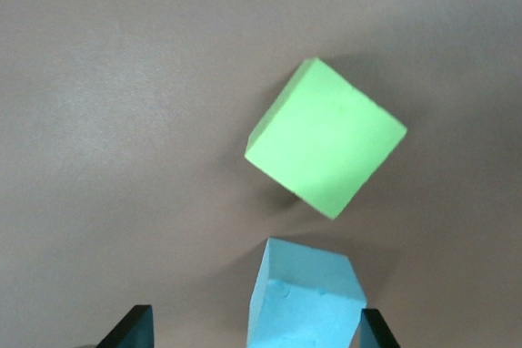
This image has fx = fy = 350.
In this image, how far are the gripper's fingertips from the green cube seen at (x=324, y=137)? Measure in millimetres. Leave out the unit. 97
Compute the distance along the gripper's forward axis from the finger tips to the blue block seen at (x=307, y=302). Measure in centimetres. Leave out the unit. 4
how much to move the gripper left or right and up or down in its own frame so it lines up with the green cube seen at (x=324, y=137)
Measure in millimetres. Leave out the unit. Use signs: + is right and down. (33, -89)
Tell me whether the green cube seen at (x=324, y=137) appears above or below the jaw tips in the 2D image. above
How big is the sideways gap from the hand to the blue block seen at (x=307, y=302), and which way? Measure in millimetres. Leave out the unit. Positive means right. 27
